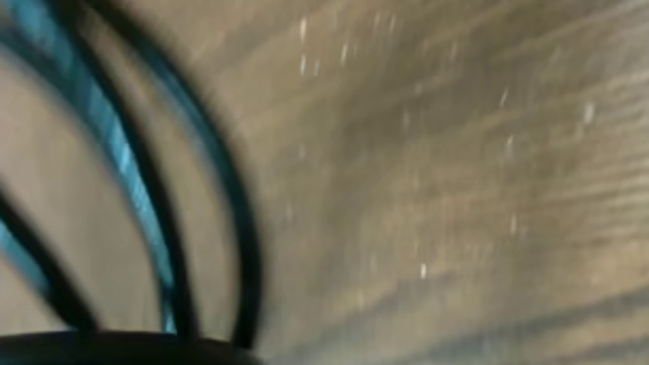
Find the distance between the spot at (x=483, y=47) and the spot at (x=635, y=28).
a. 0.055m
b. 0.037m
b
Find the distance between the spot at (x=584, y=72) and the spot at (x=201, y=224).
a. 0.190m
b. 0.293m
a
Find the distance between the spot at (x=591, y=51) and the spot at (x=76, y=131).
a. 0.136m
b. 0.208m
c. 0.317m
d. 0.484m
c
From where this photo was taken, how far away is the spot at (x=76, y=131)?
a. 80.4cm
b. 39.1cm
b
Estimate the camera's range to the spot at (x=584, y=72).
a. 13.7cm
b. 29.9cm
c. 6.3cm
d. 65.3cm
a
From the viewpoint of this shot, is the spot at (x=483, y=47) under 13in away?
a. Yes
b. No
a
